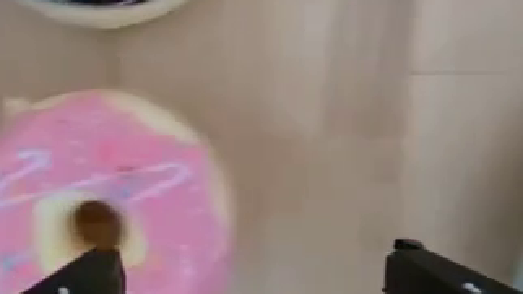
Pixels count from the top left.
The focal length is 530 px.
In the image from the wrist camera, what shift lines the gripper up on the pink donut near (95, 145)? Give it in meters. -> left by 0.043 metres, up by 0.008 metres
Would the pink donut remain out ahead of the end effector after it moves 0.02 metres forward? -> yes
